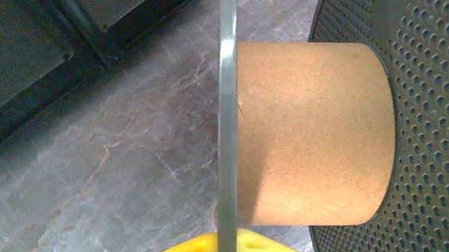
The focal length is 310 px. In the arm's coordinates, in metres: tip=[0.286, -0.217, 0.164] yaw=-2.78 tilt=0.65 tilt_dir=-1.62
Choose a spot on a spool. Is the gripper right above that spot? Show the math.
Spool: pixel (314, 132)
Spot straight below the gripper: (177, 203)
Gap right in the image ~ 0.036 m
Gap up in the image ~ 0.038 m
Image right, in the arm's axes = (cos(yaw), sin(yaw)) = (cos(-2.78), sin(-2.78)) = (-0.935, -0.354)
Image up, in the arm's axes = (-sin(yaw), cos(yaw)) = (0.354, -0.935)
Move = gap right * image right + gap up * image up = 0.036 * (-0.935, -0.354) + 0.038 * (0.354, -0.935) = (-0.020, -0.048) m
New position = tip + move = (0.286, -0.217) + (-0.020, -0.048) = (0.266, -0.265) m
Length of the move = sqrt((-0.020)**2 + (-0.048)**2) = 0.052 m
Lined up (within 0.02 m)? 0.052 >= 0.02, so no
